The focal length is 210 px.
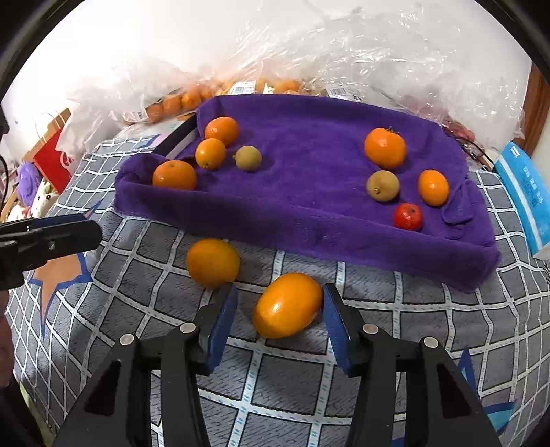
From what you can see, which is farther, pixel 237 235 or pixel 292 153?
pixel 292 153

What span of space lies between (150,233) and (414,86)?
1.171 feet

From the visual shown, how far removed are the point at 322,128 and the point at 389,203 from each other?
0.442 ft

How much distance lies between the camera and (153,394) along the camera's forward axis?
8.6 centimetres

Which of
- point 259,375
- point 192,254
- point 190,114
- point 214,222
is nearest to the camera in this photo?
point 259,375

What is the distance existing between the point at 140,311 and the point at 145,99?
0.354 m

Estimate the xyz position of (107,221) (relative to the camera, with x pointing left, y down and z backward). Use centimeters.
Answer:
(17.9, -1.4, -16.9)

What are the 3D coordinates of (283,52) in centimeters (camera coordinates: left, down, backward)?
(-0.8, -29.8, -25.3)

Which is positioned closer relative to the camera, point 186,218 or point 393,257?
point 393,257

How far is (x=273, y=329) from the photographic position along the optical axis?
0.322 feet

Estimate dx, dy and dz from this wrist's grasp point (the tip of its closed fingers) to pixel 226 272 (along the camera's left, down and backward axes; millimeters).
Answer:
(33, -13, 6)

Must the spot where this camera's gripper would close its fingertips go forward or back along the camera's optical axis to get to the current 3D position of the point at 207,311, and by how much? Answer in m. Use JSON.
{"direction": "back", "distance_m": 0.042}

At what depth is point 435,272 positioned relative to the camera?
0.378ft

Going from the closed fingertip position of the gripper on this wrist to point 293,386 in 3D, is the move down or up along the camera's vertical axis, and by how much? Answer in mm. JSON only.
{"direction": "down", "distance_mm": 49}

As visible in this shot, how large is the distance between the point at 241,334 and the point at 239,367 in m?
0.021

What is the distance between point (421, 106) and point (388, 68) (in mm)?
73

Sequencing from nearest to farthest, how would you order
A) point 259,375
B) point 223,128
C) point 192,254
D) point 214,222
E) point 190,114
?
point 259,375 → point 192,254 → point 214,222 → point 223,128 → point 190,114

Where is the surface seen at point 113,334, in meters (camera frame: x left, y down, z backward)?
(0.124, 0.075, -0.109)

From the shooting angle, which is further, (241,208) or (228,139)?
(228,139)

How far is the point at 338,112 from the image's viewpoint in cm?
23.2

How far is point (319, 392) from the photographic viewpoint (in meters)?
0.093

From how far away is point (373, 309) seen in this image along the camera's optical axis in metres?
0.119

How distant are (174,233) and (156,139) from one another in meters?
0.215

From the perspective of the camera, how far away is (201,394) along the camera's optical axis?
0.092 meters

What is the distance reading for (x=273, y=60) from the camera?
264 millimetres

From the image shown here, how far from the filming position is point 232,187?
183 millimetres

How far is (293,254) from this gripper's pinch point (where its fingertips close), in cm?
2.8
